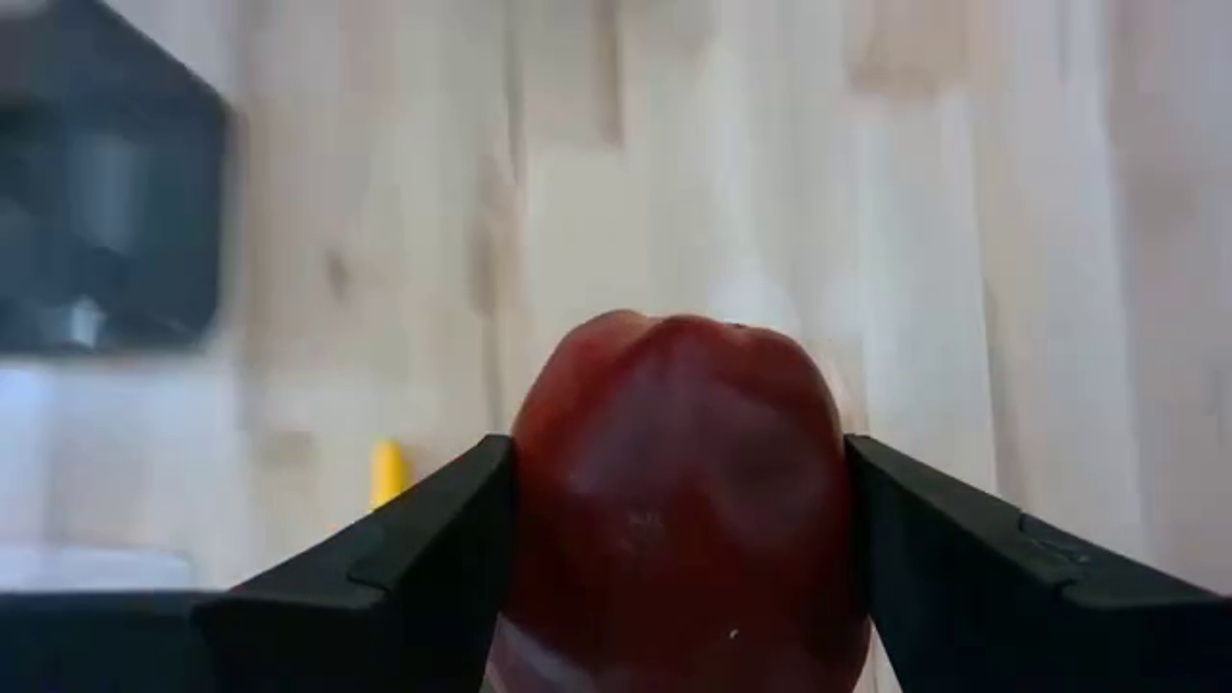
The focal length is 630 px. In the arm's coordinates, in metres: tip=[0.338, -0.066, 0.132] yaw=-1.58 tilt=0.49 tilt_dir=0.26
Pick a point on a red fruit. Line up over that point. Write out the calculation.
Red fruit: at (686, 593)
Going straight down, the gripper lands at: (679, 460)
Error right in the image ≈ 0.002 m
Error up in the image ≈ -0.017 m
Image right, in the arm's axes = (cos(yaw), sin(yaw)) = (cos(-1.58), sin(-1.58)) = (-0.009, -1.000)
Image up, in the arm's axes = (-sin(yaw), cos(yaw)) = (1.000, -0.009)
Move = error right × image right + error up × image up = 0.002 × (-0.009, -1.000) + (-0.017) × (1.000, -0.009) = (-0.017, -0.002) m
Target = tip + move = (0.338, -0.066) + (-0.017, -0.002) = (0.321, -0.068) m
Length of the move = √((-0.017)² + (-0.002)²) = 0.017 m
Lined up to begin with (within 0.02 m)? 0.017 < 0.02, so yes
